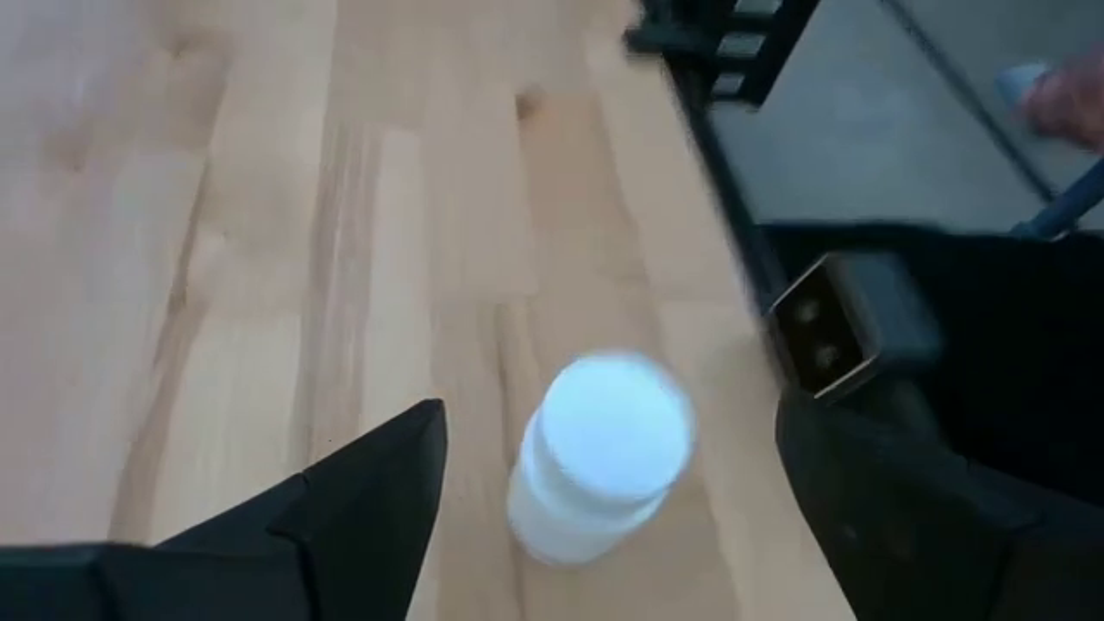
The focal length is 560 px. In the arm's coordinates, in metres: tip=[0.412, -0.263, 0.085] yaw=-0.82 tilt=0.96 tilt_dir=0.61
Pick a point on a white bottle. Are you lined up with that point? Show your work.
White bottle: pixel (608, 445)
Spot straight below the gripper: (594, 436)
Offset right in the picture: about 0.003 m
Offset up in the picture: about -0.001 m
Picture right, in the arm's axes = (cos(yaw), sin(yaw)) = (cos(-0.82), sin(-0.82)) = (0.682, -0.731)
Picture up, in the arm's axes = (-sin(yaw), cos(yaw)) = (0.731, 0.682)
Move = offset right * picture right + offset up * picture up = 0.003 * (0.682, -0.731) + (-0.001) * (0.731, 0.682) = (0.001, -0.003) m
Target = tip + move = (0.412, -0.263) + (0.001, -0.003) = (0.413, -0.266) m
Distance to move = sqrt(0.001^2 + (-0.003)^2) = 0.003 m
Lined up (within 0.02 m)? 0.003 < 0.02, so yes
